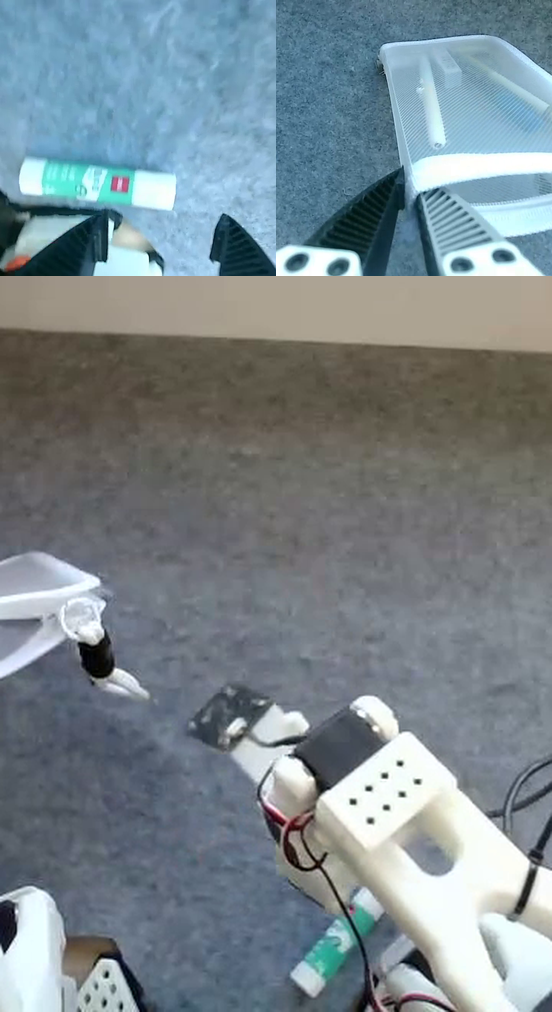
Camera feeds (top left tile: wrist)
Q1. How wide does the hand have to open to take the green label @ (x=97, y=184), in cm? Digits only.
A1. 1.8

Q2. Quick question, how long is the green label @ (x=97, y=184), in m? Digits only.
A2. 0.049

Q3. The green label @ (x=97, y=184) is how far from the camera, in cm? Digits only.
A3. 16.0

